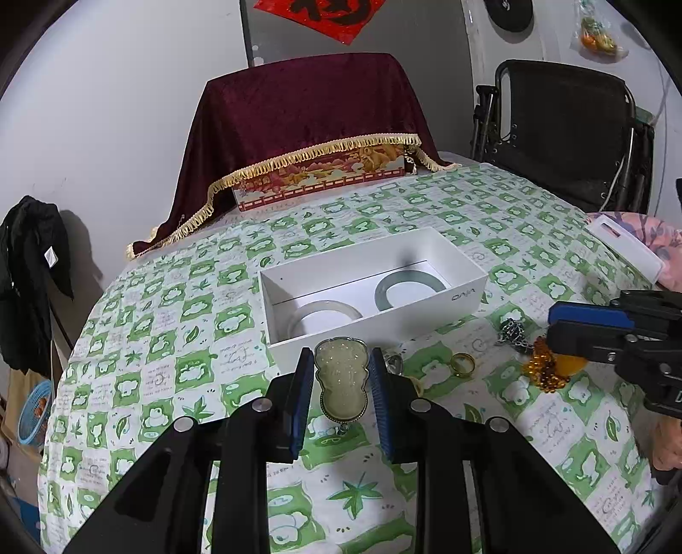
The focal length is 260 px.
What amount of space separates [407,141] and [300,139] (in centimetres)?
23.2

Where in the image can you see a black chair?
(567, 127)

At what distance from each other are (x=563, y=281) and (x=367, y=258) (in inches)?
9.64

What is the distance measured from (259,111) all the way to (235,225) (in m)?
0.240

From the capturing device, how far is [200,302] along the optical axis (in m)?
0.284

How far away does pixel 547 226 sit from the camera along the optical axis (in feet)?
1.075

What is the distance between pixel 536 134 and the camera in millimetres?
529

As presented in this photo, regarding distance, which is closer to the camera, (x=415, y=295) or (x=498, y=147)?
(x=415, y=295)

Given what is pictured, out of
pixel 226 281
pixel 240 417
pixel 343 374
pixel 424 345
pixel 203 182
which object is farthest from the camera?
pixel 203 182

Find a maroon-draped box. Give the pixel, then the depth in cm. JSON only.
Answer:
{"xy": [310, 127], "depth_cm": 45.9}

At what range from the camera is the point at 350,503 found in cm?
11.8

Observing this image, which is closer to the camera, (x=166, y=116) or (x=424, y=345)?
(x=424, y=345)

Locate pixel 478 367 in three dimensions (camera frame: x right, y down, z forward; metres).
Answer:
(0.108, 0.061, 0.180)

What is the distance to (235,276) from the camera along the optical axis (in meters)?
0.319

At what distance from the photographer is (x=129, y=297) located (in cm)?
31.8

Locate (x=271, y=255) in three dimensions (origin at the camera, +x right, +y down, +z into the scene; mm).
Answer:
(-96, -47, 345)

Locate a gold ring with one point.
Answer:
[462, 365]

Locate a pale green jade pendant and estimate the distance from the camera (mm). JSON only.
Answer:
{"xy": [341, 376], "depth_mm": 122}

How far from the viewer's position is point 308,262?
0.808ft

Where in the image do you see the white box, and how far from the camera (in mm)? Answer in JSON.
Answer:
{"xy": [466, 293], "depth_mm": 202}

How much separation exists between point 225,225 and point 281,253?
0.230 m

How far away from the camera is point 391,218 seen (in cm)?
38.4
